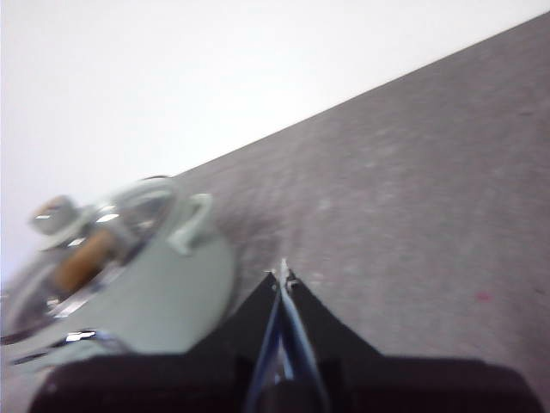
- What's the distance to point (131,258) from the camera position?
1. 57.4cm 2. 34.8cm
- 2
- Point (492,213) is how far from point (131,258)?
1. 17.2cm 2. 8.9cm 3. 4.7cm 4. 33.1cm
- 4
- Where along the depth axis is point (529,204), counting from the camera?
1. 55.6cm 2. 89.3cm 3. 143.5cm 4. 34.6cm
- 4
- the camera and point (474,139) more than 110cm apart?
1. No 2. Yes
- 1
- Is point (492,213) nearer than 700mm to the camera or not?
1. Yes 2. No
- 1
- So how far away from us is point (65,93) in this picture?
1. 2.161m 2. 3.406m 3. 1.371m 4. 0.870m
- 4
